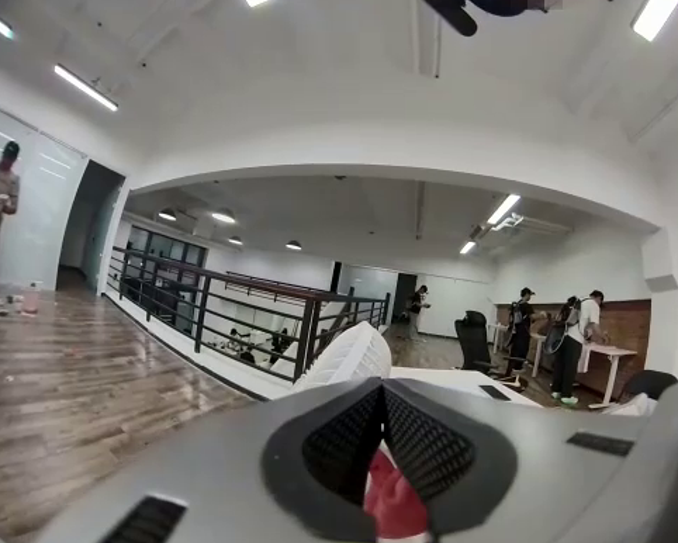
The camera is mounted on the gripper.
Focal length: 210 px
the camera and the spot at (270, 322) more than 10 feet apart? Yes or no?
yes

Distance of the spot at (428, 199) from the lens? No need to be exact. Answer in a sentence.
The range from the camera to the spot at (428, 199) is 14 feet.

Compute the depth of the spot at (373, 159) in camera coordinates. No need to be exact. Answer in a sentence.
The spot at (373, 159) appears at a camera distance of 5 feet.

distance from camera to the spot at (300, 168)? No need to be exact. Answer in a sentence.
Relative to the camera, the spot at (300, 168) sits at a depth of 6 feet.

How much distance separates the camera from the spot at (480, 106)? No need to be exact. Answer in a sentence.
From where the picture was taken, the spot at (480, 106) is about 5 feet away.

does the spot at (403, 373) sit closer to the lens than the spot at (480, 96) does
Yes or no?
yes

